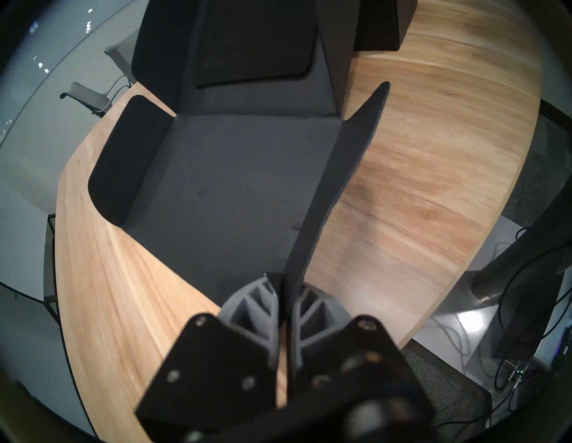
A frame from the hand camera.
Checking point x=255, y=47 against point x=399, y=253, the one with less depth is point x=399, y=253.
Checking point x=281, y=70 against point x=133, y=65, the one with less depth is point x=281, y=70.
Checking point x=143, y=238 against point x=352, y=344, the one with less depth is point x=352, y=344.
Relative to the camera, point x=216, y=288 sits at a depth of 6.1 inches.
